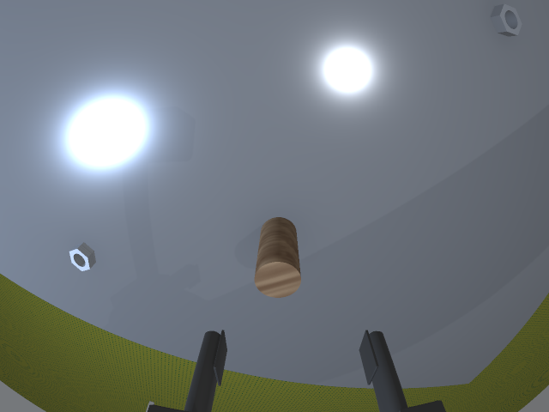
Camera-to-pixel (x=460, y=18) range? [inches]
5.9 in
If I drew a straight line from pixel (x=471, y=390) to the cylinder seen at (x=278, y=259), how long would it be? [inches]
100.7 in
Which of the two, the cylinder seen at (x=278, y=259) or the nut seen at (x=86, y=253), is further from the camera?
the nut
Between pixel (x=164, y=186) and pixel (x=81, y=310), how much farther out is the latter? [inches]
2.8 in
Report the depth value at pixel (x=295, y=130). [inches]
7.7 in
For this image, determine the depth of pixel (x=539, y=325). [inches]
47.7 in
